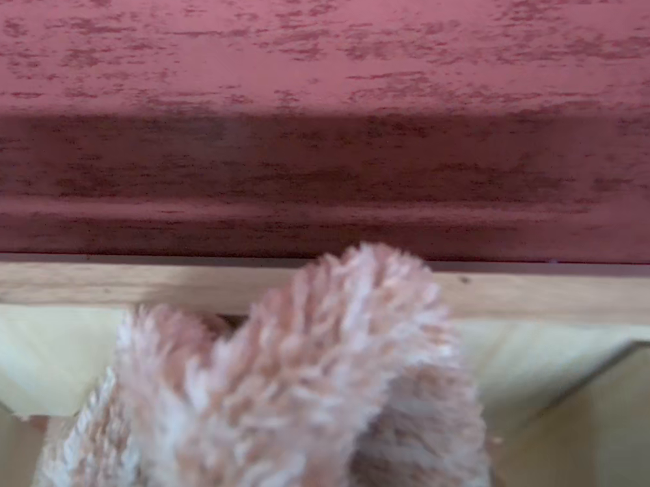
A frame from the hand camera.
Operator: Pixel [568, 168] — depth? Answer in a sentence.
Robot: It's roughly 0.457 m from the lens.
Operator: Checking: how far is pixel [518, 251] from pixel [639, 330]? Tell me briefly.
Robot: approx 0.488 m
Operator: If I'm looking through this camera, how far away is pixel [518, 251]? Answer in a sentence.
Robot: It's about 0.569 m away.
